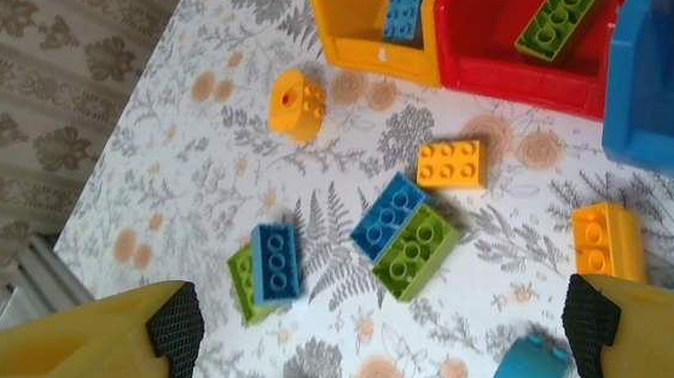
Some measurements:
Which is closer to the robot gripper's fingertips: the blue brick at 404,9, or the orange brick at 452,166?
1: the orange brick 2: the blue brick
1
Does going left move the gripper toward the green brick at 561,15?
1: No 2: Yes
1
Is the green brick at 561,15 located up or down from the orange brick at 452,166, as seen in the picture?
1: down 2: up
2
